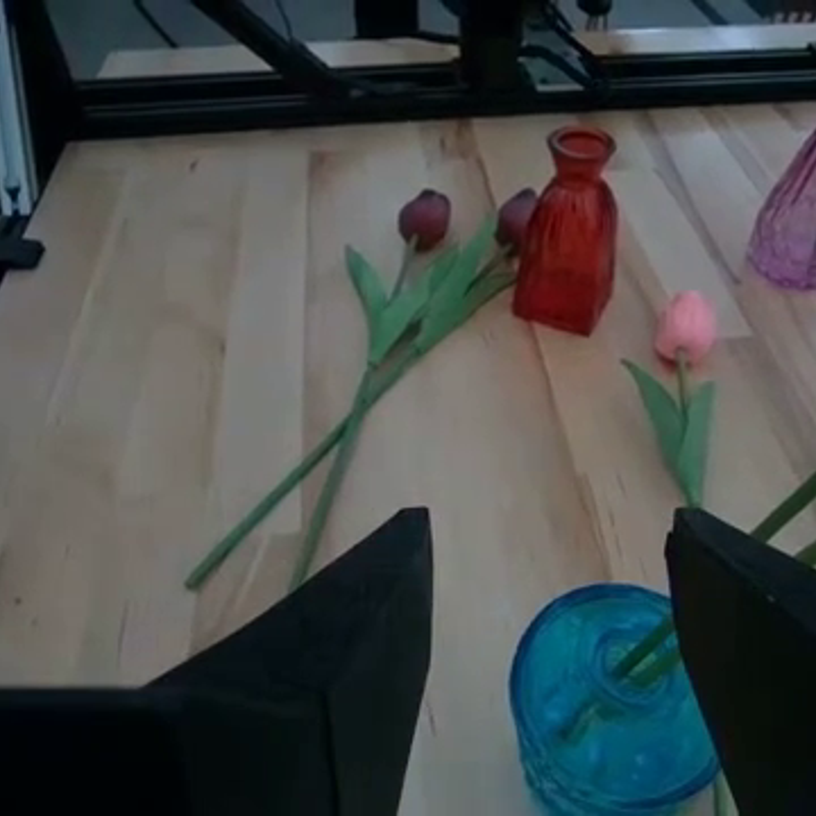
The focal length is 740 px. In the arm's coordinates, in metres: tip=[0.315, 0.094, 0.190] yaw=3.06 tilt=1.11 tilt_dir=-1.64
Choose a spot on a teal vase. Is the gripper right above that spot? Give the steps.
Teal vase: pixel (613, 694)
Going straight down, the gripper lands: below the image
Gap right in the image ≈ 0.024 m
Gap up in the image ≈ 0.025 m
Image right, in the arm's axes = (cos(yaw), sin(yaw)) = (cos(3.06), sin(3.06)) = (-0.997, 0.082)
Image up, in the arm's axes = (-sin(yaw), cos(yaw)) = (-0.082, -0.997)
Move = gap right × image right + gap up × image up = 0.024 × (-0.997, 0.082) + 0.025 × (-0.082, -0.997) = (-0.026, -0.023) m
Target = tip + move = (0.315, 0.094) + (-0.026, -0.023) = (0.289, 0.071) m
Distance to move = √((-0.026)² + (-0.023)²) = 0.035 m
Lined up (within 0.02 m)? 0.035 ≥ 0.02, so no
